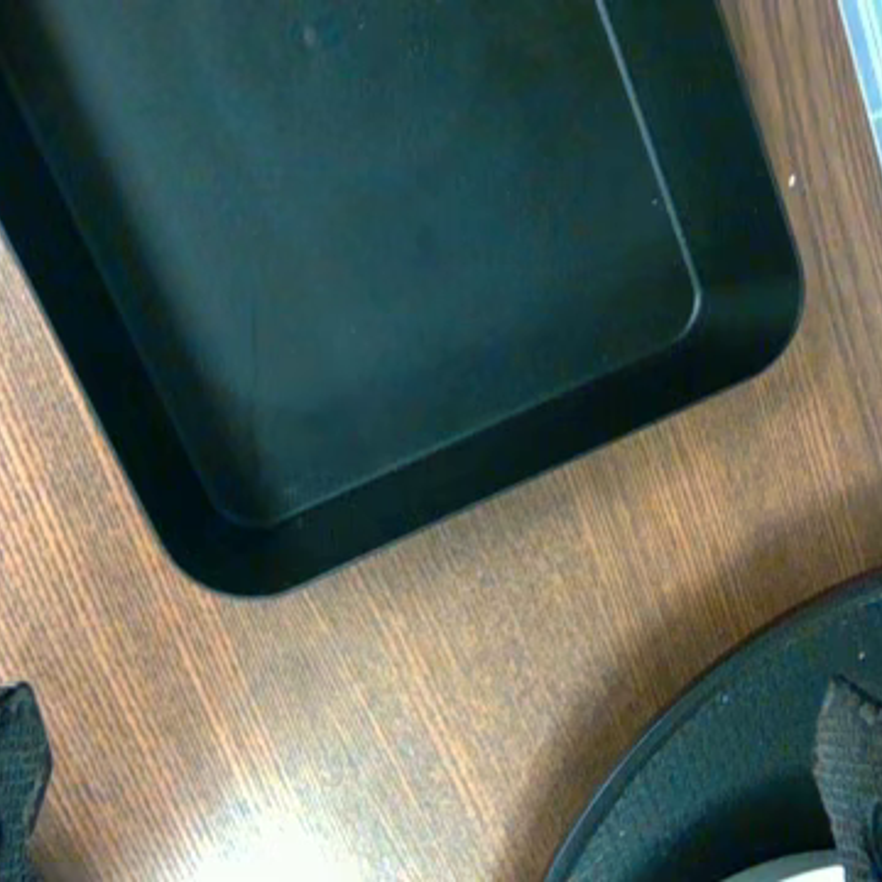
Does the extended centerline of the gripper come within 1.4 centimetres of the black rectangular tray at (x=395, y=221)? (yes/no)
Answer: no
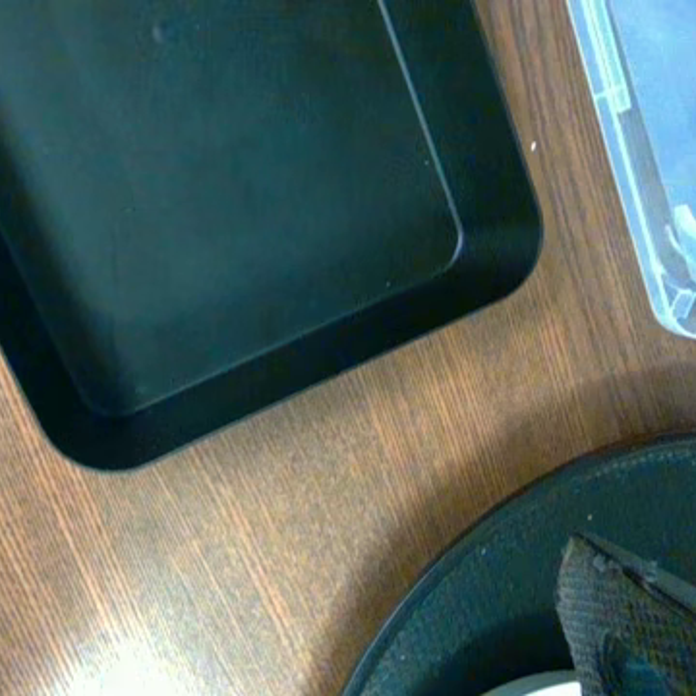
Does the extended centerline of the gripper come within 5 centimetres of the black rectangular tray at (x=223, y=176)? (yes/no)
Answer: yes
